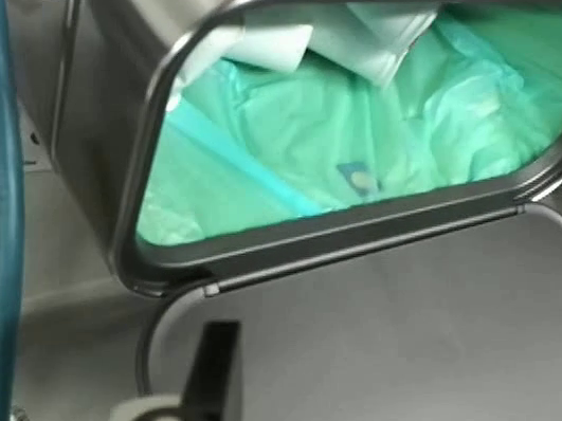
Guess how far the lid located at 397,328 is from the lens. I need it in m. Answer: Looking through the camera, the lid located at 397,328 is about 0.297 m away.
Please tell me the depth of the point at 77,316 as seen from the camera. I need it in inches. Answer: Seen from the camera, the point at 77,316 lies at a depth of 17.1 in.
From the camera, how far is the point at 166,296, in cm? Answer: The point at 166,296 appears at a camera distance of 25.8 cm.
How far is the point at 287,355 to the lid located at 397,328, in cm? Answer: The point at 287,355 and the lid located at 397,328 are 5.1 cm apart.
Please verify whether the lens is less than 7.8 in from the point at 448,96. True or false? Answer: false
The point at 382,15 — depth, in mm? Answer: Relative to the camera, the point at 382,15 sits at a depth of 307 mm.
